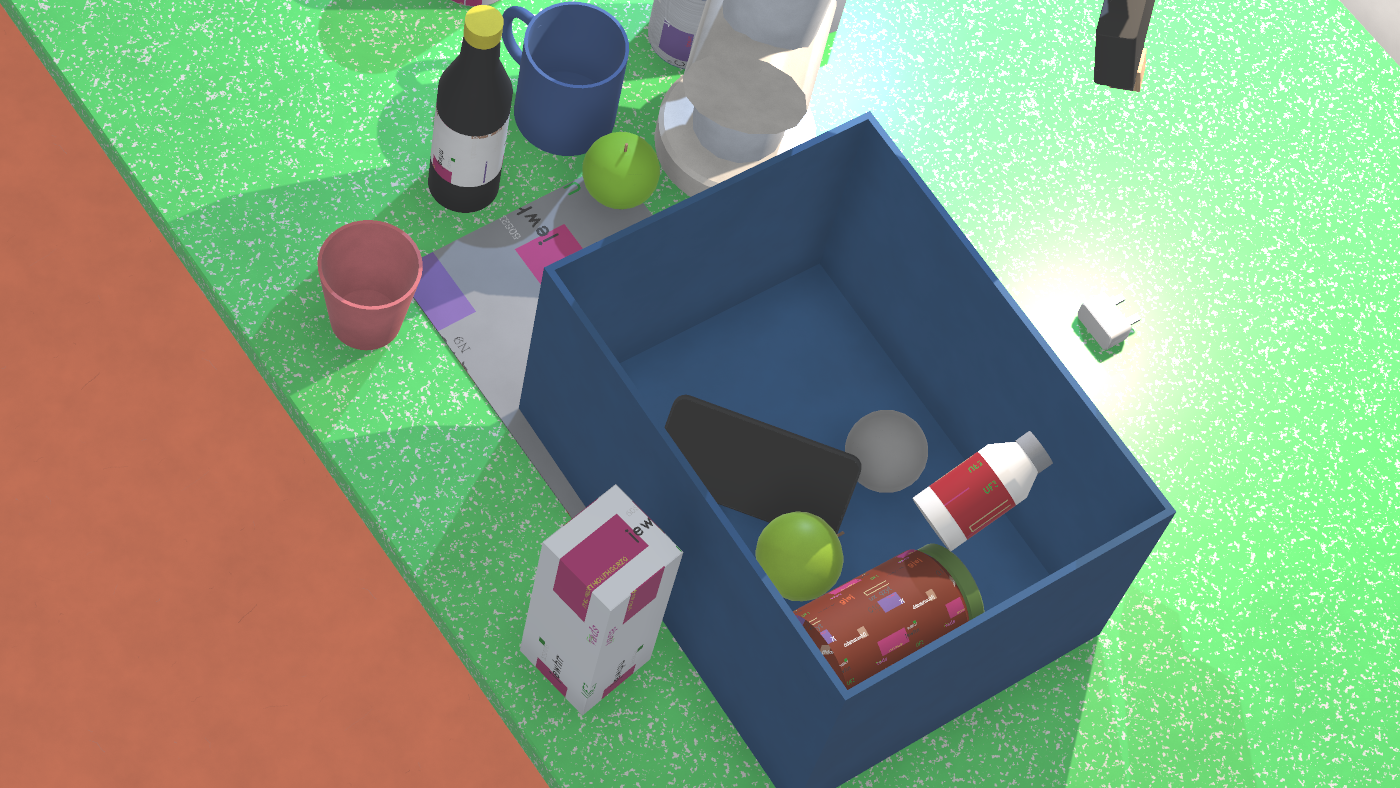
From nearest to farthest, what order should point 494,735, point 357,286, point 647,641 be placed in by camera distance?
1. point 647,641
2. point 357,286
3. point 494,735

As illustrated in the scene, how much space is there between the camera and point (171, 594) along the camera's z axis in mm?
3203

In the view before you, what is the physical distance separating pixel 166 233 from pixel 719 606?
593 mm

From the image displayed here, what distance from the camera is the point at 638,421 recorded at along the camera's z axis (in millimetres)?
2148

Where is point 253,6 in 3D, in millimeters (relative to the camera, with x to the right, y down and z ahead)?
(-384, -333, 2521)

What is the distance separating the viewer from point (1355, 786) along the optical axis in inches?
90.94

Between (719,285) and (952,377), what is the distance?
0.668ft

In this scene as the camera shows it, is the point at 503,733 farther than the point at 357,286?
Yes

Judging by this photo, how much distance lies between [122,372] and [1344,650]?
5.035ft

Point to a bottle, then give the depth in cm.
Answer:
(982, 488), 216.7 cm

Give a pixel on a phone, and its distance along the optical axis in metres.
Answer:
(762,463), 2.324 metres

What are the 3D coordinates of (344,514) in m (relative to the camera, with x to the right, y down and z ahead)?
(-0.398, 0.135, 3.279)

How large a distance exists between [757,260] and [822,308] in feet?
0.300

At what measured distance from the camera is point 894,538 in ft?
7.721

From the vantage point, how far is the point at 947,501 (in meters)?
2.168

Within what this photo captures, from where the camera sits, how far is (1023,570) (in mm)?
2356

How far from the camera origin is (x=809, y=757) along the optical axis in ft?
7.050

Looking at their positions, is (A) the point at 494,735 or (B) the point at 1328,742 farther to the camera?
(A) the point at 494,735

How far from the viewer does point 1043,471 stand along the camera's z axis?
228.9 cm
